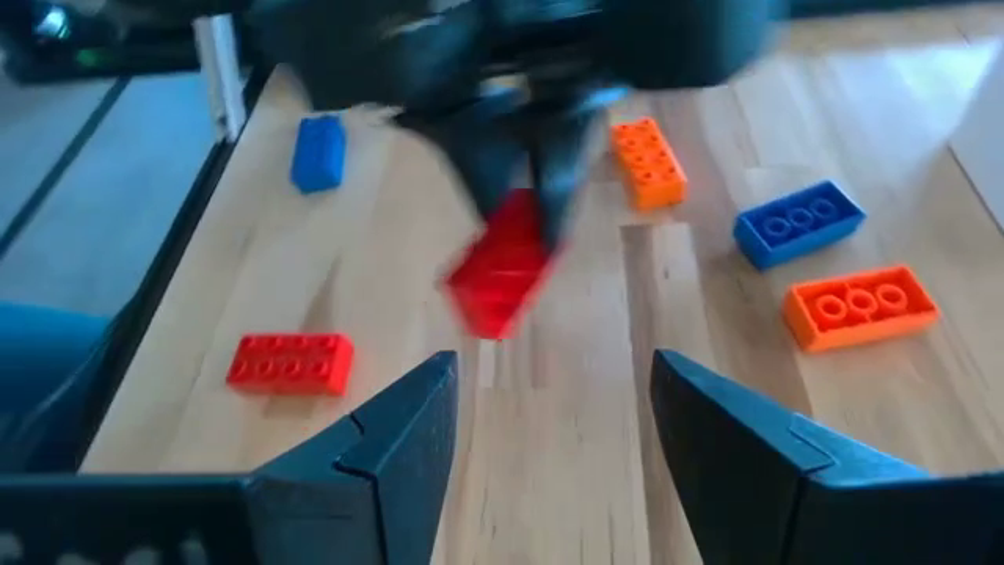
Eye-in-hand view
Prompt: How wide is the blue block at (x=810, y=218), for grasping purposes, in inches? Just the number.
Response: 1.4

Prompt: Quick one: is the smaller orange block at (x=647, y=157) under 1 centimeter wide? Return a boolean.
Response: false

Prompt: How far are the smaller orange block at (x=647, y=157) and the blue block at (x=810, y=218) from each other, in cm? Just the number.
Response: 10.6

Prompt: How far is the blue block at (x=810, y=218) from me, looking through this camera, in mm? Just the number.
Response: 299

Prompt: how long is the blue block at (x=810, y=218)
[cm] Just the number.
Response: 7.1

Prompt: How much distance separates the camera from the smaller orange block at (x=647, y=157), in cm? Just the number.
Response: 34.1

